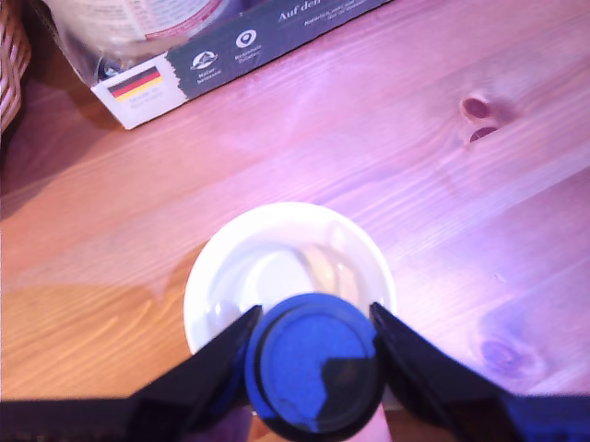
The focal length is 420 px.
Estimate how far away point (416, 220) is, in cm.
25.0
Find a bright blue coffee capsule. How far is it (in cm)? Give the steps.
Location: (314, 379)
Edges: (245, 367), (379, 367)
Span in pixels = 379 - 245 = 134 px
Actual span: about 3.1 cm
Distance = focal length * actual span / span in pixels = 420 * 3.1 / 134 = 9.7 cm
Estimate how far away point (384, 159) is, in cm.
25.7
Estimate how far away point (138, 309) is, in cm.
23.5
